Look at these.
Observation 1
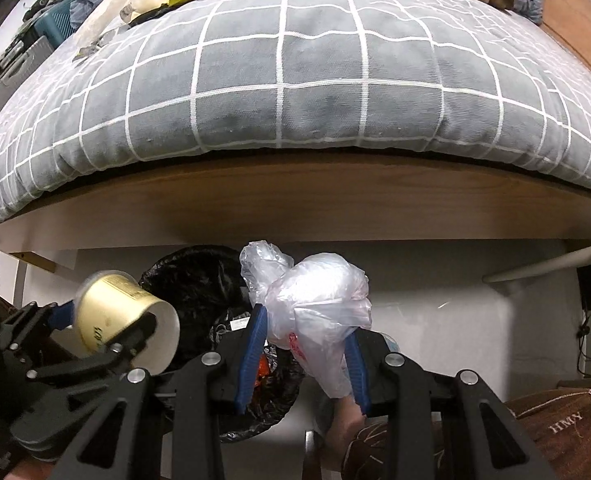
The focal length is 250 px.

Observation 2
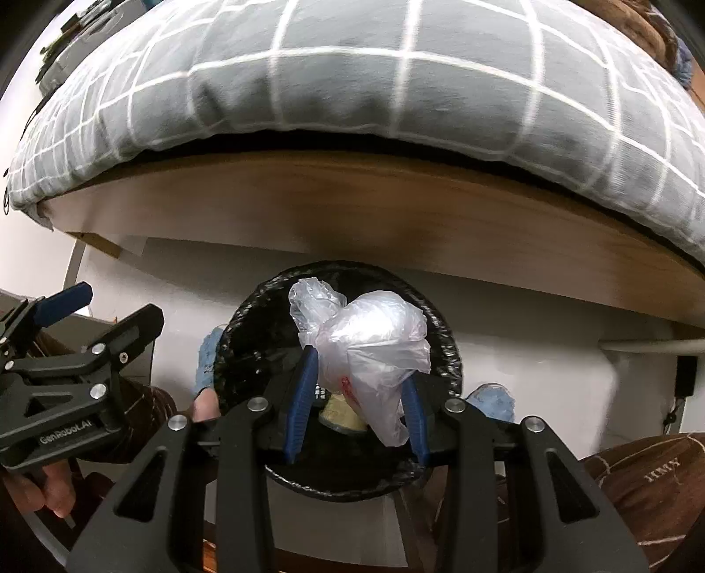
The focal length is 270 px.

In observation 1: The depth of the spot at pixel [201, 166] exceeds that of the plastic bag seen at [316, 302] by 88 mm.
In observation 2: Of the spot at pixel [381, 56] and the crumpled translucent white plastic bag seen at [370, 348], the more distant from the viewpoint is the crumpled translucent white plastic bag seen at [370, 348].
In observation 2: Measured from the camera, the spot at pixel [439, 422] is 71 mm away.
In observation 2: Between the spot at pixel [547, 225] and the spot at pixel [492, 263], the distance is 87 mm.
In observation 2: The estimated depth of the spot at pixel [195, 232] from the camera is 299 mm.
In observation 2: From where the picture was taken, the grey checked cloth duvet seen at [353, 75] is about 76 mm away.
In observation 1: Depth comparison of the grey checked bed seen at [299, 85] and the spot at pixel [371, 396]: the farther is the grey checked bed seen at [299, 85].
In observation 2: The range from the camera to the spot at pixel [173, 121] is 93 mm.
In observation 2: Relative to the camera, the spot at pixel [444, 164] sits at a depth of 140 mm.
